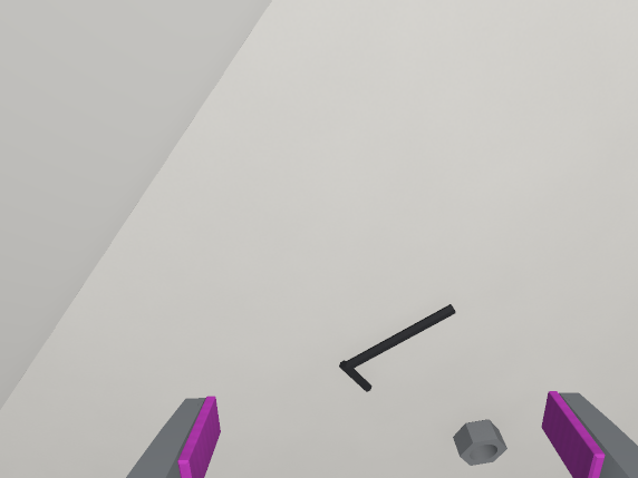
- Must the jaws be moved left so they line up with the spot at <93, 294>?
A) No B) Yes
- B
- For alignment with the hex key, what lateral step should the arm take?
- right: 0.8 centimeters
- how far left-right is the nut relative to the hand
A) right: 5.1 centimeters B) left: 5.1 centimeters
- A
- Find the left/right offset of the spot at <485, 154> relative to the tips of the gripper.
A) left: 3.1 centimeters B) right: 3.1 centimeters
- B
